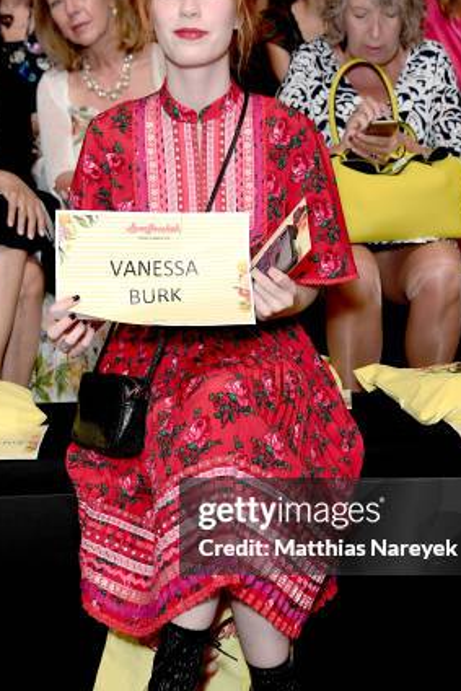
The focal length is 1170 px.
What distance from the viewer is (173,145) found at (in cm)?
222

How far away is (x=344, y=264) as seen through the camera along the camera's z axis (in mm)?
2264

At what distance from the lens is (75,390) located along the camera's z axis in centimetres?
352

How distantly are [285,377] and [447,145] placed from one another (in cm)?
142

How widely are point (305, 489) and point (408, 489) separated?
0.95 feet

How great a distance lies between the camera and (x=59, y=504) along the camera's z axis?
7.20 feet

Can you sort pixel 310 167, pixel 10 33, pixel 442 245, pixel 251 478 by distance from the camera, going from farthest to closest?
1. pixel 10 33
2. pixel 442 245
3. pixel 310 167
4. pixel 251 478

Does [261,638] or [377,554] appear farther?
[377,554]

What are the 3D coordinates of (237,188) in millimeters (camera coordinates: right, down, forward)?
(12, -295, 2211)

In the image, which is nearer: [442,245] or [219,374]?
[219,374]

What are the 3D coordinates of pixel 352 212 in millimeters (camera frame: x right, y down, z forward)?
(317, -345, 3049)

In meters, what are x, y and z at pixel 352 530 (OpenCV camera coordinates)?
(0.23, 0.35, 2.24)

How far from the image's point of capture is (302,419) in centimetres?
212

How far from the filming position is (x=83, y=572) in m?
2.11

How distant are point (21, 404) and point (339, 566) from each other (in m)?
0.74

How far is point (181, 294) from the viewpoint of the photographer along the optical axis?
197 centimetres

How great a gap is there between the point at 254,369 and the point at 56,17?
1.76 meters

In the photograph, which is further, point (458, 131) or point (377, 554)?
point (458, 131)

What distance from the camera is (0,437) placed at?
2358mm

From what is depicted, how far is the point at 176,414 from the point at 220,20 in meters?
0.72

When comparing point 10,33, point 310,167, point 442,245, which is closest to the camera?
point 310,167

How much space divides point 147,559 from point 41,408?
2.04 feet

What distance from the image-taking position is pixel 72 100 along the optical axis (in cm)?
349
